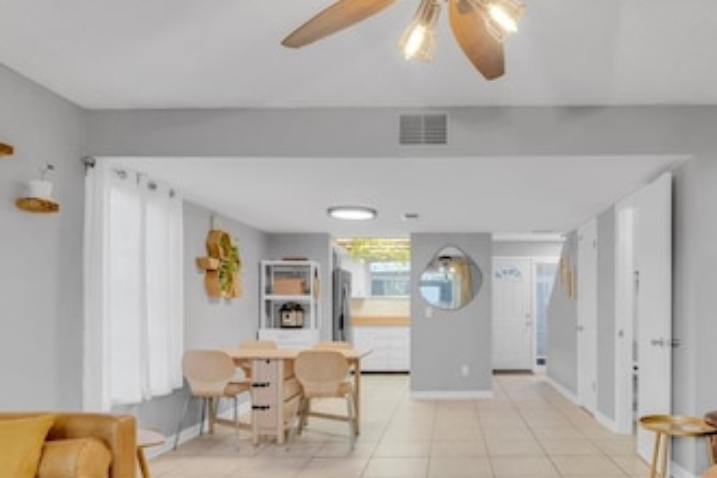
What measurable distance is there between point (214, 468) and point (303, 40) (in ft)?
10.4

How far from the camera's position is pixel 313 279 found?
301 inches

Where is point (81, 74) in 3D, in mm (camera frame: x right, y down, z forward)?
(-1435, -841, 3455)

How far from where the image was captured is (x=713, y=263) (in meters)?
3.17

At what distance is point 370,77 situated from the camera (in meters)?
3.22

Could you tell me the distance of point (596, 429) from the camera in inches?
190

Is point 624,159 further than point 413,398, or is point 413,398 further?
point 413,398

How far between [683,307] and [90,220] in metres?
3.79

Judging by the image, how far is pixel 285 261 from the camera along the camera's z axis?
7650mm

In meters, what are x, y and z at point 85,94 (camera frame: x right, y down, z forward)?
(-1.54, -0.81, 3.76)

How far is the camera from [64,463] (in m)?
2.21

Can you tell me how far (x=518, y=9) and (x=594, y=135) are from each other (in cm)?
209

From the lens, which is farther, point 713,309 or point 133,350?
point 133,350

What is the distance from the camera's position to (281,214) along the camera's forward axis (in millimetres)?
6152

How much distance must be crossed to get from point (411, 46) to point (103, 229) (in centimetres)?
276

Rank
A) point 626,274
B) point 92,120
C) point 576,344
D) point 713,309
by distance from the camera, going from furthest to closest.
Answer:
point 576,344, point 626,274, point 92,120, point 713,309

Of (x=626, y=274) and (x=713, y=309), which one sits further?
(x=626, y=274)

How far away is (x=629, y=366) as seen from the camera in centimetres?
461

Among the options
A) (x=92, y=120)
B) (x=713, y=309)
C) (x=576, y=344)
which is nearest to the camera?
(x=713, y=309)

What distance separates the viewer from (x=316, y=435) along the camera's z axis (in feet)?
16.5

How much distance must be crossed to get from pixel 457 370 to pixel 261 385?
9.94ft

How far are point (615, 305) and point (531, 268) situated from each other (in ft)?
13.8

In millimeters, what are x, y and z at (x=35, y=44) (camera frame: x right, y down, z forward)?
(-1481, -885, 3109)
